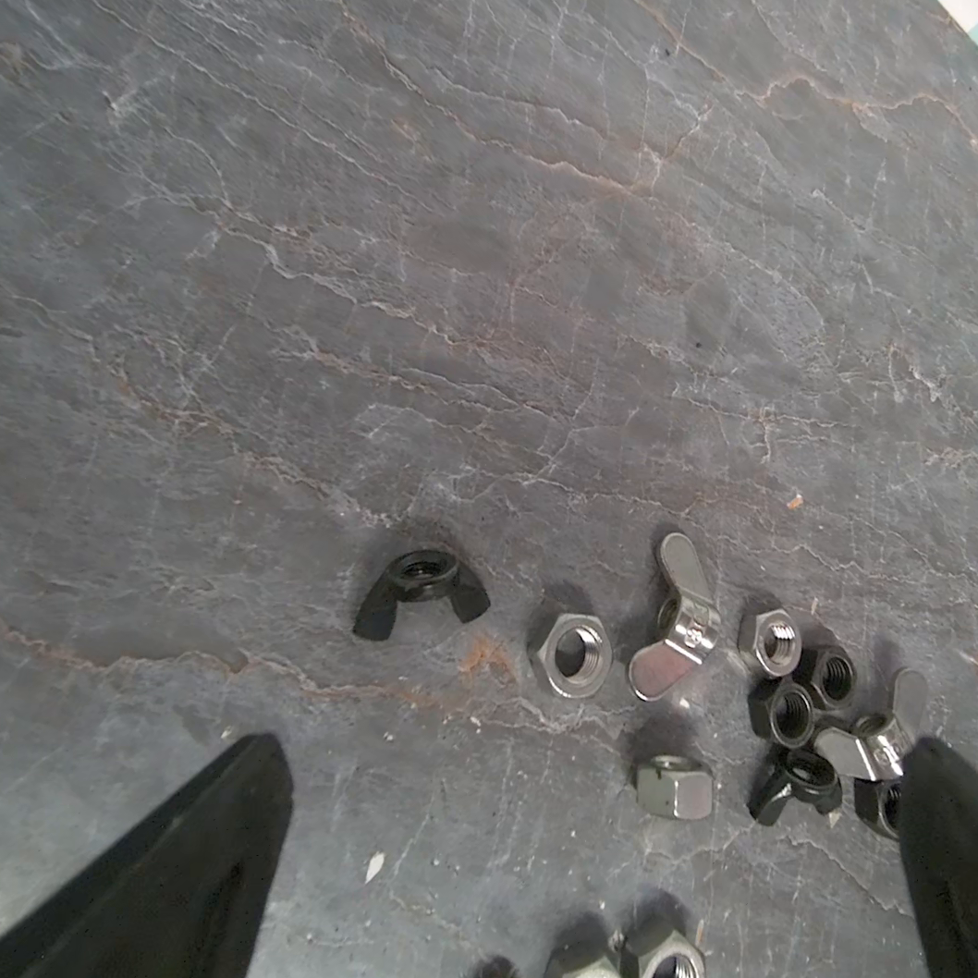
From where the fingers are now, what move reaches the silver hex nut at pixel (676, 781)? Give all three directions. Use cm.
right: 2.8, down: 8.5, forward: 5.9
